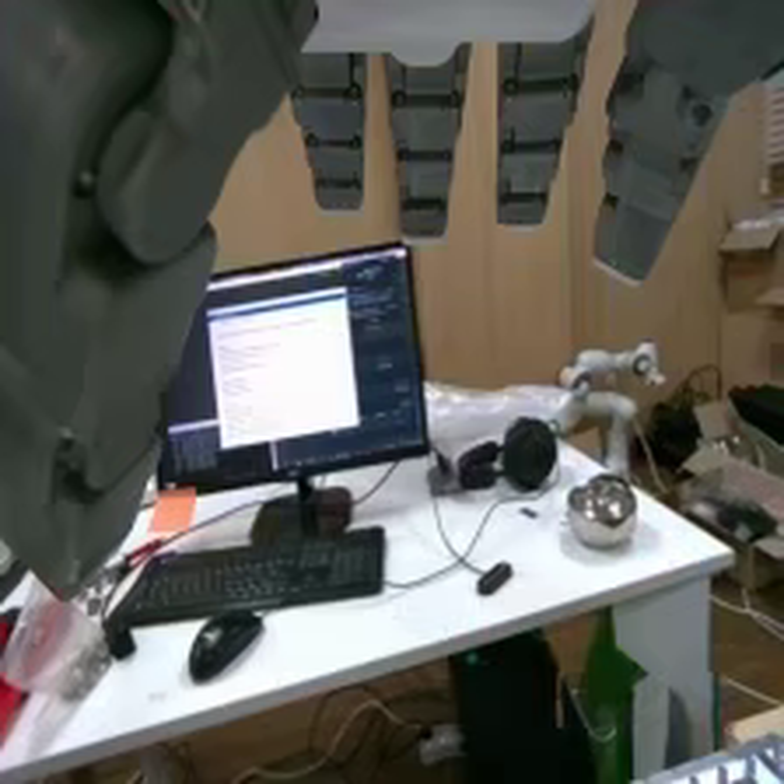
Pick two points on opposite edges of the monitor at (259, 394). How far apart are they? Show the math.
Real size ≈ 50.2 cm
Opposite edges: (170, 401), (421, 382)
Size in pixels = √((421 − 170)² + (401 − 382)²) = 252 px
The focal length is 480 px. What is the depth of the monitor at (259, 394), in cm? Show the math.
Depth = focal length × real size ÷ size in pixels = 480 × 50.2 ÷ 252 = 95.6 cm
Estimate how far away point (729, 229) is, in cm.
299.5
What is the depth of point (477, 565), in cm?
78.2
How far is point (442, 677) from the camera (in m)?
1.645
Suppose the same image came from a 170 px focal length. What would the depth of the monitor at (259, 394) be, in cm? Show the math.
Depth = focal length × real size ÷ size in pixels = 170 × 50.2 ÷ 252 = 33.9 cm
